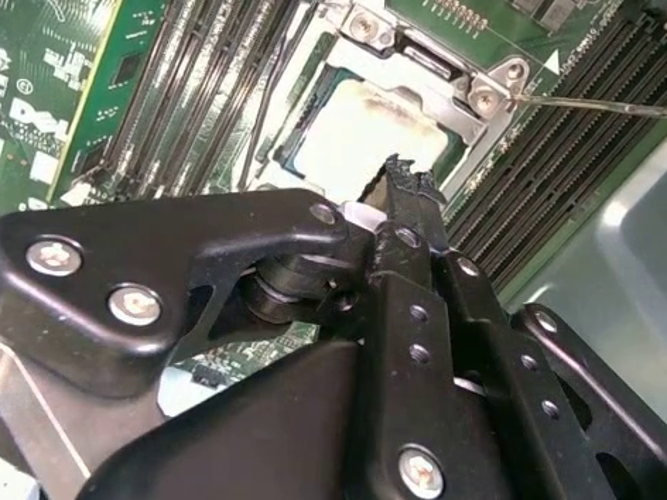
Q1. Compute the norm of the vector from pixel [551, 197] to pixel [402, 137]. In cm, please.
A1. about 6.4 centimetres

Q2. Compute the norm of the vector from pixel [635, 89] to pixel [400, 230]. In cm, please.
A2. about 11.5 centimetres

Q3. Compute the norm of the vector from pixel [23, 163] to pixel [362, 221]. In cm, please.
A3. about 14.3 centimetres

